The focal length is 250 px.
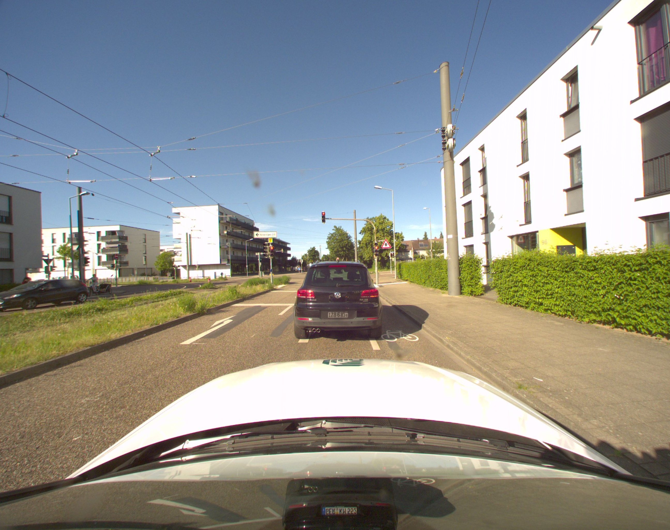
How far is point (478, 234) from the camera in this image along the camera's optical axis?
51.1 ft

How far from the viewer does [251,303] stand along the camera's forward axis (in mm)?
10581

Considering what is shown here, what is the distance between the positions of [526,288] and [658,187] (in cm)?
449

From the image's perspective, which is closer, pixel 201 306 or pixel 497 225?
pixel 201 306

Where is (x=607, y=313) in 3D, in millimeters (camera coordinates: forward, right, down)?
(5049, 5396, 998)

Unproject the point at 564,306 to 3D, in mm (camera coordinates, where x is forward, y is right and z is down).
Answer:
(5997, 5367, 1021)

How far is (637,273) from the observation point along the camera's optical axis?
442 cm

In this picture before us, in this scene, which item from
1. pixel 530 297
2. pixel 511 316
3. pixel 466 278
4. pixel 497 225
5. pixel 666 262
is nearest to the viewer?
pixel 666 262

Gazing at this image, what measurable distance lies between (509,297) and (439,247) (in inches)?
2252

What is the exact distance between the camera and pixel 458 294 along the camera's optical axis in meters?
10.6

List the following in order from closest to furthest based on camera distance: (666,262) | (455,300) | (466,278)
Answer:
(666,262), (455,300), (466,278)

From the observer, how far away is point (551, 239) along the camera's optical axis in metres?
10.3

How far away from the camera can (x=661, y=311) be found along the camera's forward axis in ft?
13.6

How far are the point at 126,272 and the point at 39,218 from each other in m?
46.7

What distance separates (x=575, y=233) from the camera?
10.3 meters

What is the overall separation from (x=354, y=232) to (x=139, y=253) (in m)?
56.2

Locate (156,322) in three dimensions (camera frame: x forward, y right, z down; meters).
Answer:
(6.46, -4.72, 1.50)

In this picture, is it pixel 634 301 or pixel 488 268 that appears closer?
pixel 634 301

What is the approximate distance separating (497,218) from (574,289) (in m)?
9.21

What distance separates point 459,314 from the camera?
6.77m

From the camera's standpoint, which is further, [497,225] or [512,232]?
[497,225]

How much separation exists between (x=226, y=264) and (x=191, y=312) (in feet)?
173

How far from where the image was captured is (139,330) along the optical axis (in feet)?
18.8
